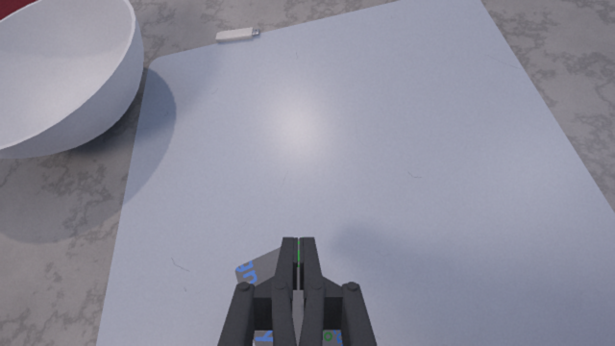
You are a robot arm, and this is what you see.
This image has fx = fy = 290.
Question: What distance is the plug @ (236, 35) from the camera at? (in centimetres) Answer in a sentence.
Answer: Looking through the camera, the plug @ (236, 35) is about 30.3 cm away.

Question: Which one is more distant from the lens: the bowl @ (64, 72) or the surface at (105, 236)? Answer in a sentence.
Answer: Comparing the bowl @ (64, 72) with the surface at (105, 236), the object at greater depth is the bowl @ (64, 72).

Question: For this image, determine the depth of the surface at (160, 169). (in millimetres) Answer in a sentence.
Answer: Measured from the camera, the surface at (160, 169) is 250 mm away.

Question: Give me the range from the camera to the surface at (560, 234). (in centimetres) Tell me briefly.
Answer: The depth of the surface at (560, 234) is 17.6 cm.

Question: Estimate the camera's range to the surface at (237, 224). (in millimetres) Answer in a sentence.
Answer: The z-distance from the camera to the surface at (237, 224) is 215 mm.

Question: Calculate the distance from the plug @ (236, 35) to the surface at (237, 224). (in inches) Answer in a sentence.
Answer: The distance separating the plug @ (236, 35) and the surface at (237, 224) is roughly 8.0 in.

